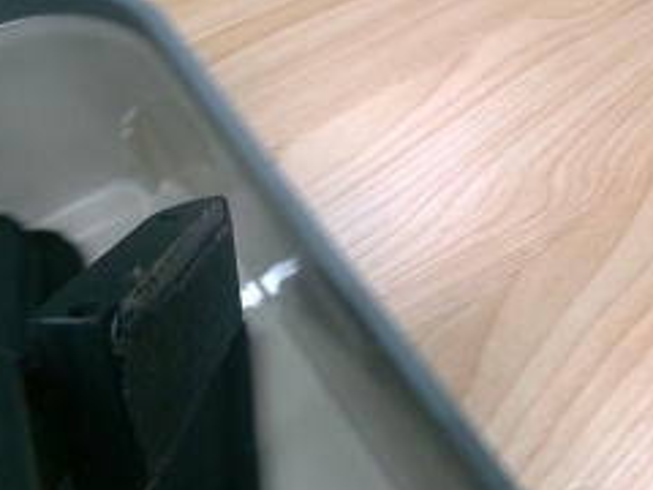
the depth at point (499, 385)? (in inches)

Point (499, 385) sits about 8.0 inches away.

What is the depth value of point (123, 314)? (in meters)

0.073 meters, roughly.

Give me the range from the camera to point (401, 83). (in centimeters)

The depth is 26.0 centimeters.

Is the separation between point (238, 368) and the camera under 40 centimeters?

Yes.

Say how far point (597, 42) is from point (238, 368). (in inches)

That's roughly 8.8 inches.

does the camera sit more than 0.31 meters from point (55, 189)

No.

